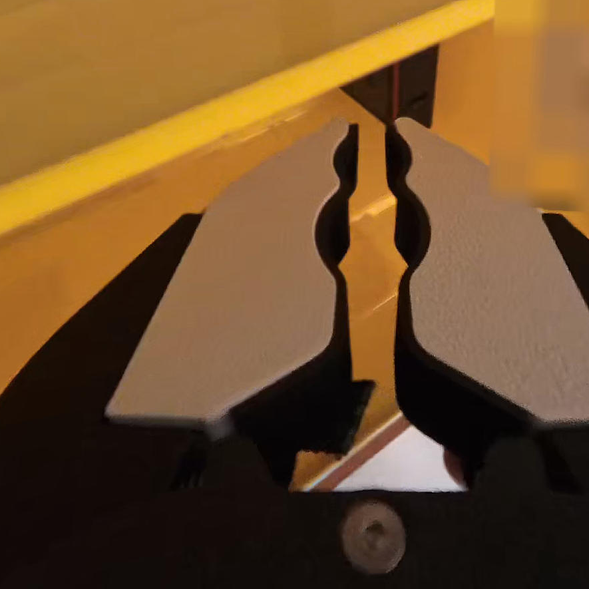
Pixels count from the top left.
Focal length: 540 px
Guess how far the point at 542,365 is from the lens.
7.0cm

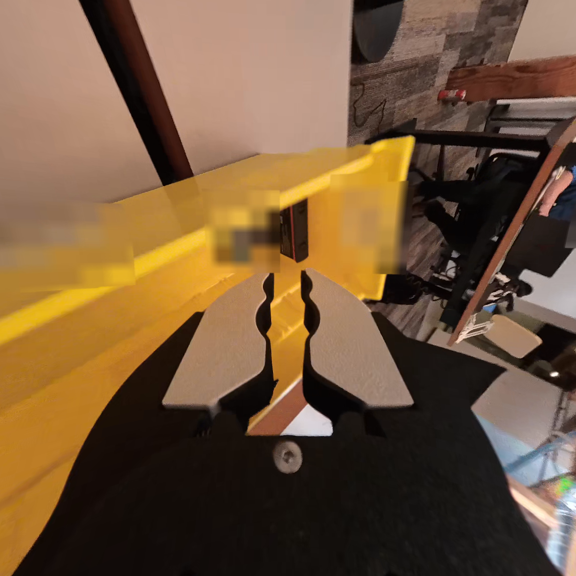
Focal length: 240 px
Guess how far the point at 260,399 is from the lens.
7.3cm

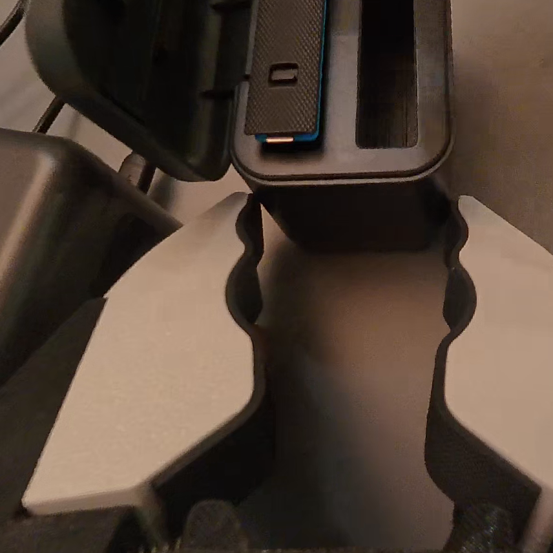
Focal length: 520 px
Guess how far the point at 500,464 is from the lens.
6.4cm

